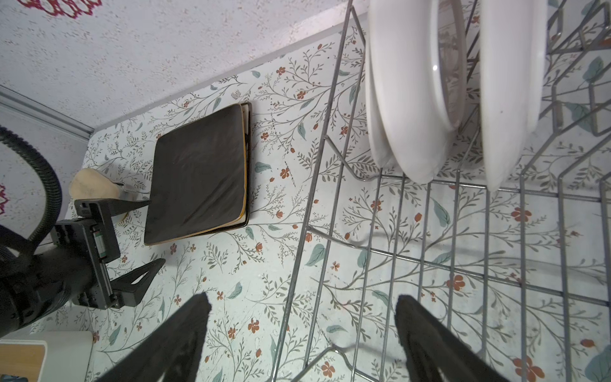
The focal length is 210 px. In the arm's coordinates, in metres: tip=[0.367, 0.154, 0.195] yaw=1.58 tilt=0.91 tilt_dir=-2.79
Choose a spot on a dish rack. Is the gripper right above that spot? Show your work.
Dish rack: pixel (516, 283)
Where the gripper would land: (362, 287)
Error right in the image ≈ 0.133 m
Error up in the image ≈ 0.006 m
Image right, in the arm's axes = (cos(yaw), sin(yaw)) = (cos(1.58), sin(1.58)) = (-0.009, 1.000)
Image up, in the arm's axes = (-sin(yaw), cos(yaw)) = (-1.000, -0.009)
Move = error right * image right + error up * image up = 0.133 * (-0.009, 1.000) + 0.006 * (-1.000, -0.009) = (-0.007, 0.133) m
Goal = tip + move = (0.367, 0.154) + (-0.007, 0.133) = (0.360, 0.287) m
Distance to move = sqrt((-0.007)^2 + 0.133^2) = 0.133 m
Lined up (within 0.02 m)? 0.133 >= 0.02, so no
